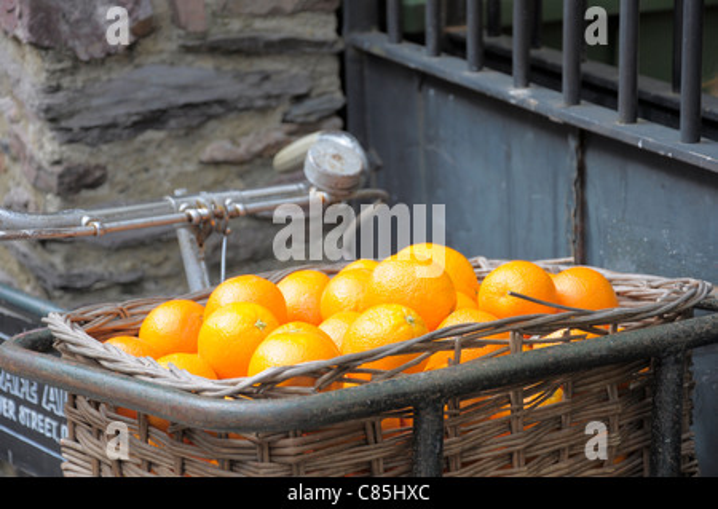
1. Please, the length of the pile of orange near (353, 315)? [m] Number only.
0.45
2. Say which is physically larger, the orange near (292, 353) or the basket rim.
basket rim
3. What's the camera's distance to the orange near (292, 353)? [m] Number only.
1.22
4. What is the maximum extent of the wicker basket? [m] Number only.
0.52
5. I'd like to know the distance between the orange near (292, 353) and the basket rim near (326, 372). [m] Number only.
0.04
6. Give the depth of the pile of orange near (353, 315) relative to the camera. [m] Number only.
1.35
